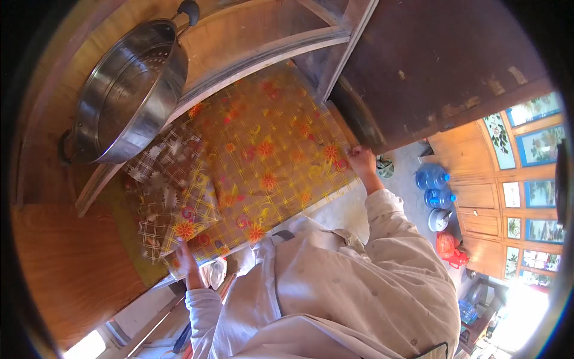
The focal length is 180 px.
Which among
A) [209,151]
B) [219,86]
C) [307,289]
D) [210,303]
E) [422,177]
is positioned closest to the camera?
[307,289]

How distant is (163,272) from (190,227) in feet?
0.708

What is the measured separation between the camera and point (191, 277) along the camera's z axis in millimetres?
416

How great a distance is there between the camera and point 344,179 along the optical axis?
56.7 centimetres

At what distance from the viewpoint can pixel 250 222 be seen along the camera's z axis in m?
0.544

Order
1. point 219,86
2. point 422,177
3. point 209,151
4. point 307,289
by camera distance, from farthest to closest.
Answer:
point 422,177 > point 209,151 > point 219,86 > point 307,289

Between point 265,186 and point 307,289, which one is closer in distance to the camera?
point 307,289

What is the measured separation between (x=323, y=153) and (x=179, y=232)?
19.60 inches

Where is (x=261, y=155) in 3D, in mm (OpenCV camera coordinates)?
(-84, -93, 557)

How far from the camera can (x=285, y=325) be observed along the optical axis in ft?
0.498

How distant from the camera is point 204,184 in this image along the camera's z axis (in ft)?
1.725

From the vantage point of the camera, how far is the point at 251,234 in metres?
0.544

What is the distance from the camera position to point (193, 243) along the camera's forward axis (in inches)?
21.23

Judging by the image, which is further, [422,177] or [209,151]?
[422,177]

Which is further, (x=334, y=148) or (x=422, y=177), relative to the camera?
(x=422, y=177)

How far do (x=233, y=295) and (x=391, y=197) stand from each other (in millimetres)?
400

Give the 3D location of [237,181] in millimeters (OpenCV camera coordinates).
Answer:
(-157, -12, 546)

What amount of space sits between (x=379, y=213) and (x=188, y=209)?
0.527 metres

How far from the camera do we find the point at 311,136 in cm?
56.3

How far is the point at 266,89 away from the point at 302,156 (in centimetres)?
26.6

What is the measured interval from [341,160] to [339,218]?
1.045 metres

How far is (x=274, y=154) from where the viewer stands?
56.2 centimetres

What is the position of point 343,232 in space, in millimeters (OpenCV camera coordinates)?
(142, 121, 455)
